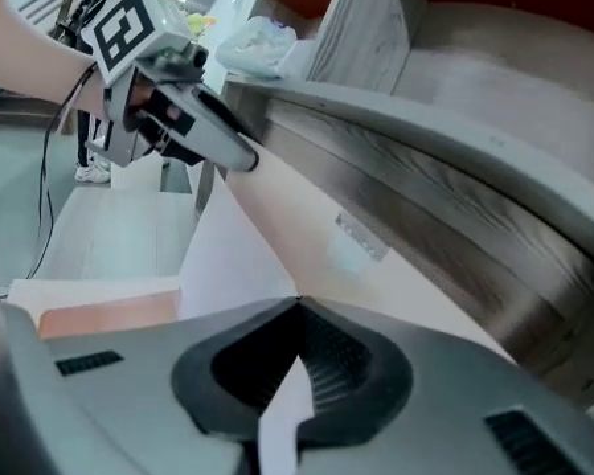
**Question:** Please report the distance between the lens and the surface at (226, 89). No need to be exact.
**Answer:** About 14 inches

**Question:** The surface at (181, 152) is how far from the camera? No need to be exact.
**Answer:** About 8 inches

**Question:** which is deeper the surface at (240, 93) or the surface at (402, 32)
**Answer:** The surface at (240, 93)

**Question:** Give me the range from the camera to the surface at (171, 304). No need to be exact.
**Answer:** About 10 inches

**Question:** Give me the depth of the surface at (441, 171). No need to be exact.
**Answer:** About 7 inches

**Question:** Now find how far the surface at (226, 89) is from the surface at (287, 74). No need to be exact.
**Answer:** About 11 inches

